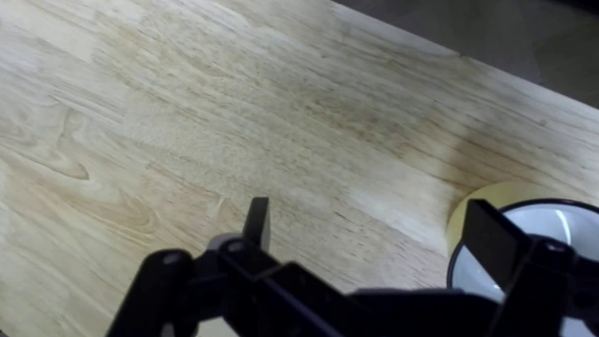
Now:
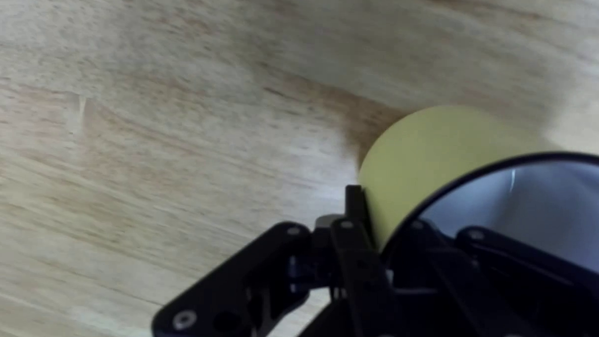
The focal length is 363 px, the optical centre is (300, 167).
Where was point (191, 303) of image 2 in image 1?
on the gripper
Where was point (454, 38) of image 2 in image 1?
[455, 205]
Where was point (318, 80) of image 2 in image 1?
[368, 214]
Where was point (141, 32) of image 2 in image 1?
[269, 168]
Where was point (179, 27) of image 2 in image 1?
[291, 169]
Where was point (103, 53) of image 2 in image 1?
[243, 175]
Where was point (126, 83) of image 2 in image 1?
[251, 193]
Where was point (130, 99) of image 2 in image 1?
[250, 203]
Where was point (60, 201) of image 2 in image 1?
hidden
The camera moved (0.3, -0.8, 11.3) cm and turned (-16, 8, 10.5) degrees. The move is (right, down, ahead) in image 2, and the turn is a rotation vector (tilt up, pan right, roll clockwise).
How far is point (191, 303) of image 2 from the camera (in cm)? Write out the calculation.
Match in image 1: it moves with the camera, so can't triangulate
Depth by eye ≈ 9.0 cm
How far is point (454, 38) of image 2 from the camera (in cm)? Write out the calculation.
Match in image 1: (455, 205)
Lens distortion: small
With the camera's turn undone = (455, 205) rotated by (16, -8, -10.5) degrees = (395, 80)
Disparity in x = 395 - 454 = -59 px
Pixels from centre = 395 - 300 = 95 px
Depth = (focal length · move right - pixels from centre · move ahead) / disparity = (363 · 0.3 - 95 · 11.3) / (-59) = (108.9 - 1073.5) / (-59) = -964.6 / (-59) = 16.3 cm
